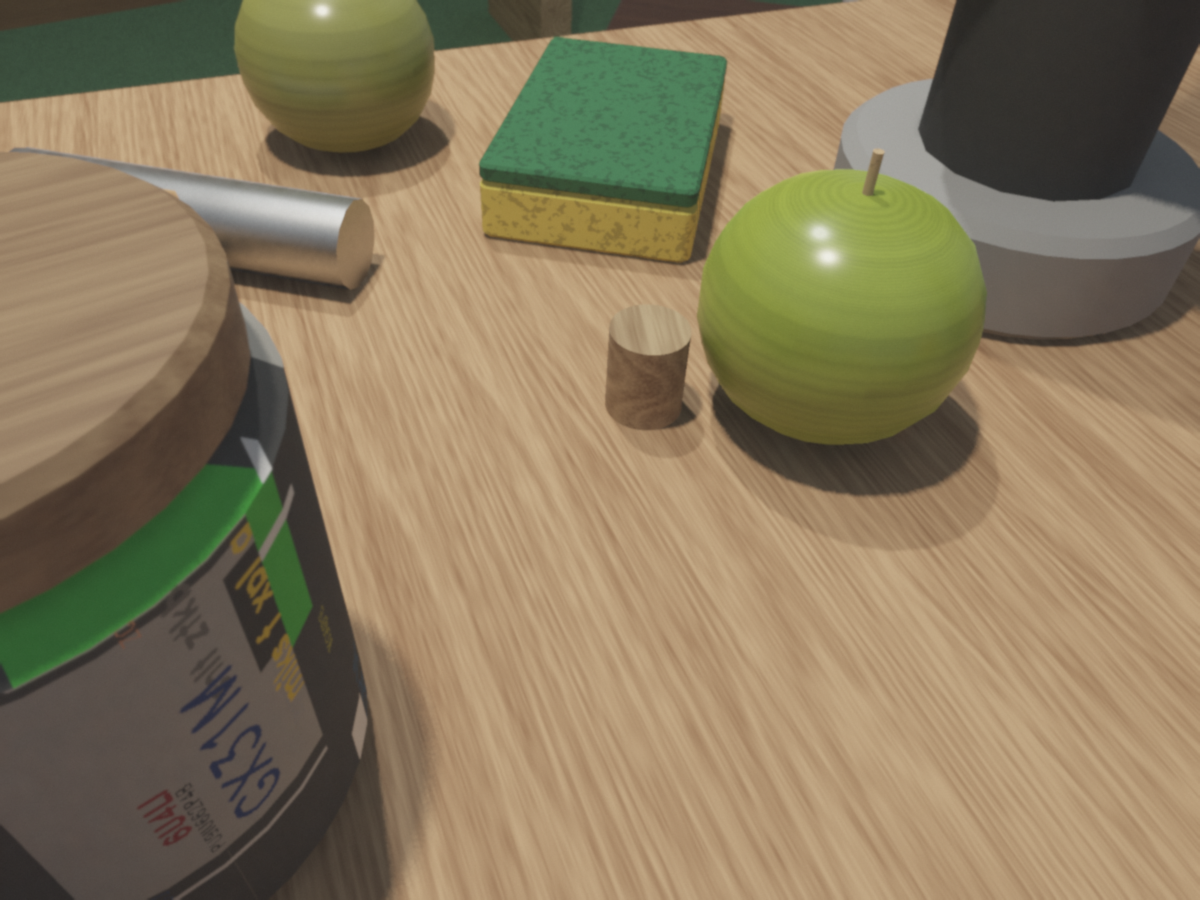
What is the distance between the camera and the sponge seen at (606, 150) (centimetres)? 29.7
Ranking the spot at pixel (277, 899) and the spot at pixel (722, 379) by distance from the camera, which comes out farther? spot at pixel (722, 379)
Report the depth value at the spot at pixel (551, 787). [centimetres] 17.4
